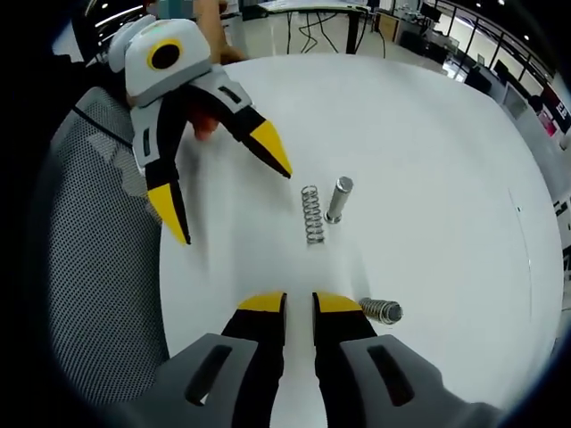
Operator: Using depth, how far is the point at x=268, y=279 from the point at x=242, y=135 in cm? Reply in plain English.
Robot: distance from the point at x=268, y=279 to the point at x=242, y=135 is roughly 12.5 centimeters
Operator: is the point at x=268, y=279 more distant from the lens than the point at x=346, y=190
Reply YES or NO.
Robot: YES
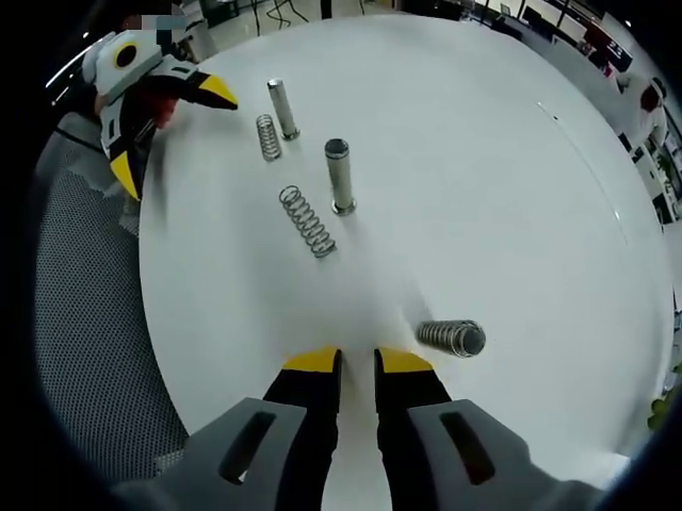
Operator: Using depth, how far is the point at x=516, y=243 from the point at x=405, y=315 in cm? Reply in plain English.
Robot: distance from the point at x=516, y=243 to the point at x=405, y=315 is roughly 10.6 centimeters
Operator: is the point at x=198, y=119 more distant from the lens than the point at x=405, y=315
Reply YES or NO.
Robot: YES
